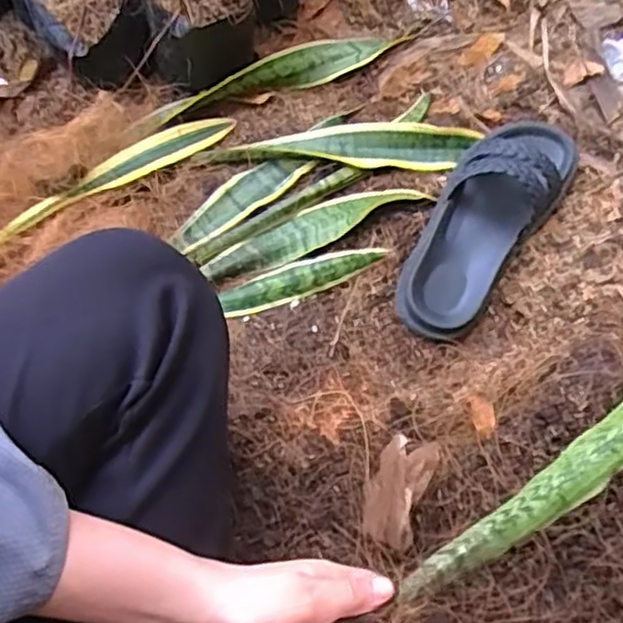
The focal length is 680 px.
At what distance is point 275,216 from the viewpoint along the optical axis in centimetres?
67.6

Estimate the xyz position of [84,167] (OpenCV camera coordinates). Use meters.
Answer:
(-0.222, -0.141, 0.658)

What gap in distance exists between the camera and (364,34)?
761mm

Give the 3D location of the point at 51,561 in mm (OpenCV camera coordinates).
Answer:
(-140, 134, 372)

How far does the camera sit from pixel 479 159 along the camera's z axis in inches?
25.28

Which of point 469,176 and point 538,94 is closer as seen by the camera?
point 469,176

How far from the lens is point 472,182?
2.154 ft

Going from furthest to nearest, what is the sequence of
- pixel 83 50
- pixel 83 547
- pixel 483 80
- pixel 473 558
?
pixel 483 80 → pixel 83 50 → pixel 473 558 → pixel 83 547

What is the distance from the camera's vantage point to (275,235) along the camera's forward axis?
0.67 metres

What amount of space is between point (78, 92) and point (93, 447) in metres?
0.47

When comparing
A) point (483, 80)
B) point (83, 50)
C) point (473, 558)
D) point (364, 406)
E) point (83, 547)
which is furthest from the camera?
point (483, 80)

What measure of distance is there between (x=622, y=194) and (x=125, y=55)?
0.52 meters

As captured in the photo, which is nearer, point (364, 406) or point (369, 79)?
point (364, 406)

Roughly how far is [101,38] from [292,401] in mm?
408

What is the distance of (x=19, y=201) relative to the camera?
2.204ft

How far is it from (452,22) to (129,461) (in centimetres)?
59.7

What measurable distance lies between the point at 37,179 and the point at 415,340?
404mm

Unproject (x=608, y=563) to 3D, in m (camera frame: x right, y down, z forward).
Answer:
(0.222, 0.188, 0.529)

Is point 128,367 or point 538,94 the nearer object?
point 128,367

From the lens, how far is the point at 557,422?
0.57 metres

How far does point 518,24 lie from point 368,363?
1.399 ft

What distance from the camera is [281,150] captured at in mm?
706

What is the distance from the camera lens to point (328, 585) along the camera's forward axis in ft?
1.35
